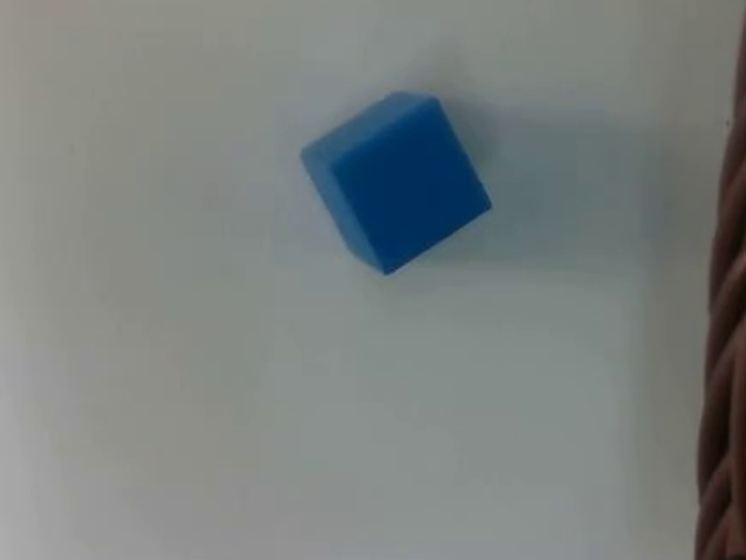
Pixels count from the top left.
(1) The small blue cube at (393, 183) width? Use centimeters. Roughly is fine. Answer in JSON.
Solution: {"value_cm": 4}
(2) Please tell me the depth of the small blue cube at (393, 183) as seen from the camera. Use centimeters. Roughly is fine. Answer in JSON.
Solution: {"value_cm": 24}
